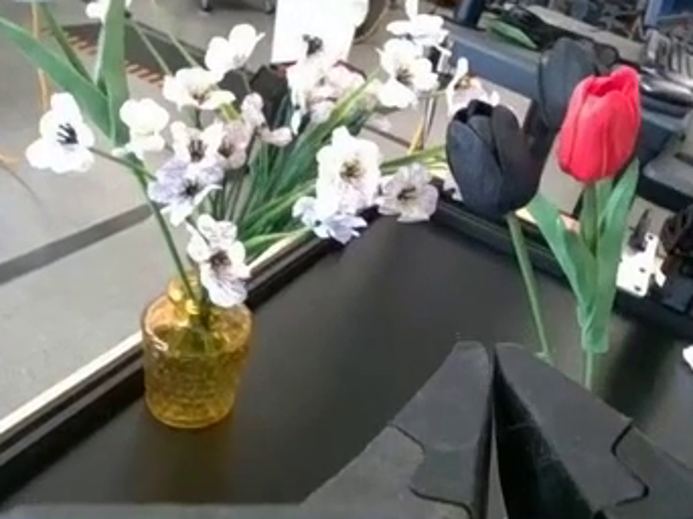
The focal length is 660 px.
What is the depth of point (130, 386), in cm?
46.3
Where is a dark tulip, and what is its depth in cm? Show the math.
Position in the image: (493, 161)
Edges: (461, 110), (518, 208)
Size in the image = √((518 − 461)² + (208 − 110)²) = 113 px
Real size ≈ 4.7 cm
Depth = focal length × real size / size in the image = 660 × 4.7 / 113 = 27.5 cm
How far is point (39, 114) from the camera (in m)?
2.55
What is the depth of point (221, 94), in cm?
31.7
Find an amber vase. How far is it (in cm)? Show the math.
Position in the image: (195, 331)
Edges: (144, 354), (248, 354)
Size in the image = 248 − 144 = 104 px
Real size ≈ 6.6 cm
Depth = focal length × real size / size in the image = 660 × 6.6 / 104 = 41.9 cm
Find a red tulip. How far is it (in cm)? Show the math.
Position in the image: (600, 120)
Edges: (598, 78), (598, 179)
Size in the image = 179 − 78 = 101 px
Real size ≈ 4.1 cm
Depth = focal length × real size / size in the image = 660 × 4.1 / 101 = 26.8 cm
